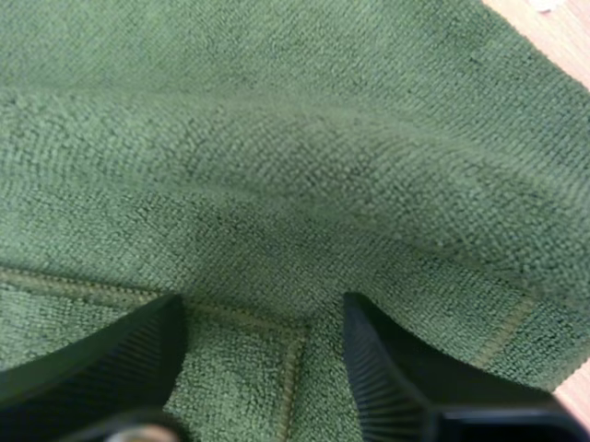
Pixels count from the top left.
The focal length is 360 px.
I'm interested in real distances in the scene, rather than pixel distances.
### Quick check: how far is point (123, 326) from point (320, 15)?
I'd say 117 mm.

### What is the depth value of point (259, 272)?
Depth: 122 mm.

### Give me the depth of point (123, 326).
I'd say 89 mm.

